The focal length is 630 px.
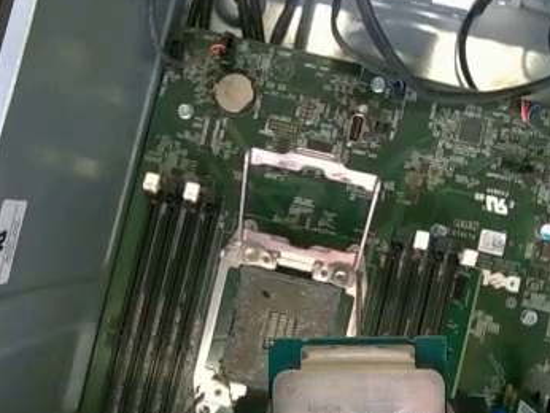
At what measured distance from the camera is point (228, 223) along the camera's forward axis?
0.327 metres

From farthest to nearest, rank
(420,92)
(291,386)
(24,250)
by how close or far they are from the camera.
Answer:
(420,92) > (24,250) > (291,386)

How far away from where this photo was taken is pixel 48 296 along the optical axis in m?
0.268

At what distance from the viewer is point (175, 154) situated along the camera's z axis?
13.01 inches

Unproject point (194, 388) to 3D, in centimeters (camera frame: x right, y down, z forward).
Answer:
(-4.0, 9.1, 32.4)

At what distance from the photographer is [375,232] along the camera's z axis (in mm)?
319

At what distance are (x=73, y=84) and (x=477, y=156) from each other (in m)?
0.196

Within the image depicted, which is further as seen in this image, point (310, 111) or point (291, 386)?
point (310, 111)

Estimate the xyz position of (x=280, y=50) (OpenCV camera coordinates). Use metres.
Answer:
(0.003, -0.082, 0.327)

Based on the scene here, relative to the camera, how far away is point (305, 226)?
12.71 inches

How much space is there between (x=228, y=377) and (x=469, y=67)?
0.670 ft

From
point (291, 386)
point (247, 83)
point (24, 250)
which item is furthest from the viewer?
point (247, 83)

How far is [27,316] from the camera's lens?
0.839 ft

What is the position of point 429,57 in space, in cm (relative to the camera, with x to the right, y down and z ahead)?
(8.4, -8.0, 33.3)

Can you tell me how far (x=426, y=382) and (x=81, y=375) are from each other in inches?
8.90

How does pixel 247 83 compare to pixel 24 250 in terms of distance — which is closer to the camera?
pixel 24 250

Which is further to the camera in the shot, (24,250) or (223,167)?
(223,167)

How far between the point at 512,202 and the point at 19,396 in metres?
0.242

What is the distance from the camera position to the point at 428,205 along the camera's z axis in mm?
317

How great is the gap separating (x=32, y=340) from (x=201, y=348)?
8.7 cm

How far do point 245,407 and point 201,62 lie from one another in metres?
0.219

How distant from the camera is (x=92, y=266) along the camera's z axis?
310 millimetres

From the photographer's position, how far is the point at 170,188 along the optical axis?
316 millimetres
